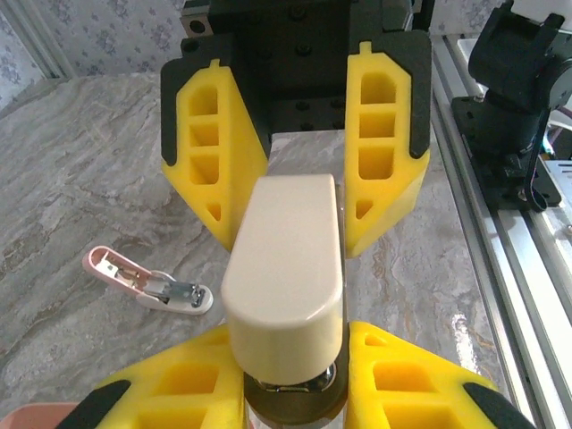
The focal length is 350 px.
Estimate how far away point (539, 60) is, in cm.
29.6
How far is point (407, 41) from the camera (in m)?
0.109
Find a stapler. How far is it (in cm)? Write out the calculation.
Location: (147, 283)
Endpoints: (83, 259), (208, 309)
Apparent size = sqrt((208 - 83)^2 + (309 - 259)^2) = 135 px
Real size ≈ 11.3 cm
Depth = focal length * real size / apparent size = 350 * 11.3 / 135 = 29.3 cm
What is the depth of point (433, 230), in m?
0.353
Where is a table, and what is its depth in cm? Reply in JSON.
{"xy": [71, 161], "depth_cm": 49.3}
